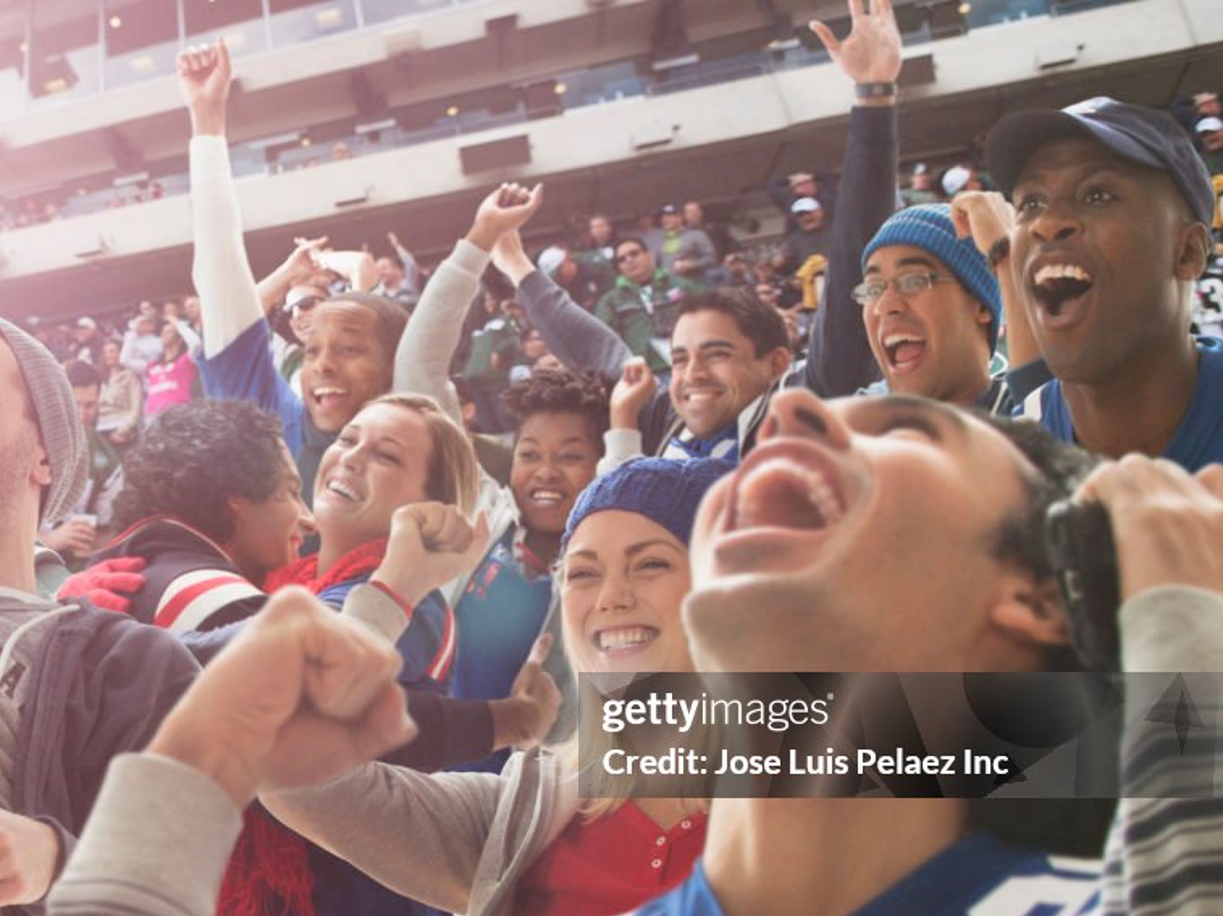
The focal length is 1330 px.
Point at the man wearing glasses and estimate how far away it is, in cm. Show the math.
Location: (934, 312)
Opposite edges: (900, 210), (963, 404)
Size in pixels = sqrt((963 - 900)^2 + (404 - 210)^2) = 204 px
Actual size ≈ 24.0 cm
Depth = focal length * actual size / size in pixels = 1330 * 24.0 / 204 = 156.5 cm
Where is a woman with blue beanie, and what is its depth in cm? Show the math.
Location: (535, 797)
Opposite edges: (445, 908), (719, 462)
Size in pixels = sqrt((719 - 445)^2 + (908 - 462)^2) = 523 px
Actual size ≈ 52.6 cm
Depth = focal length * actual size / size in pixels = 1330 * 52.6 / 523 = 133.8 cm
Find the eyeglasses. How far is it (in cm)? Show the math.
Location: (899, 285)
Opposite edges: (853, 294), (952, 277)
Size in pixels = sqrt((952 - 853)^2 + (294 - 277)^2) = 100 px
Actual size ≈ 11.7 cm
Depth = focal length * actual size / size in pixels = 1330 * 11.7 / 100 = 155.6 cm
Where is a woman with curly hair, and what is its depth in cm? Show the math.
Location: (529, 529)
Opposite edges: (479, 697), (574, 372)
Size in pixels = sqrt((574 - 479)^2 + (697 - 372)^2) = 339 px
Actual size ≈ 49.0 cm
Depth = focal length * actual size / size in pixels = 1330 * 49.0 / 339 = 192.2 cm
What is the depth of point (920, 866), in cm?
100.6
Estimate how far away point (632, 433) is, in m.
1.807
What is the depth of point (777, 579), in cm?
100.1
